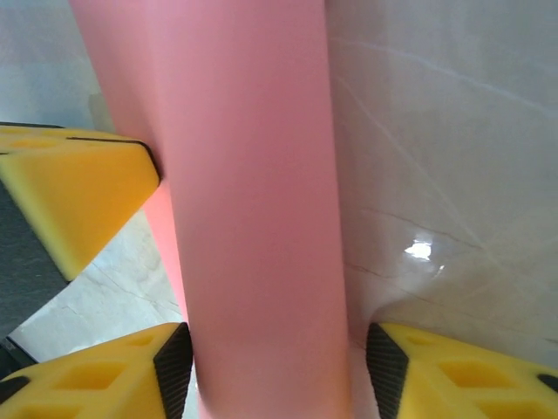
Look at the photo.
closest to cam between the surface at (70, 41) and the surface at (91, 180)? Answer: the surface at (91, 180)
Figure out whether the surface at (132, 173) or the surface at (75, 371) is nearer the camera. Answer: the surface at (75, 371)
Can you measure the surface at (267, 401) to the surface at (85, 25)? Answer: approx. 120 mm
What distance is the surface at (85, 25) from the camera at? Answer: approx. 103 mm
Find the distance between the surface at (267, 401) and the camera. Answer: approx. 89 mm
Can you estimate how far the surface at (70, 41) is from the surface at (91, 180)? Answer: approx. 55 mm
Estimate the camera's range to the surface at (113, 378). Answer: approx. 71 mm
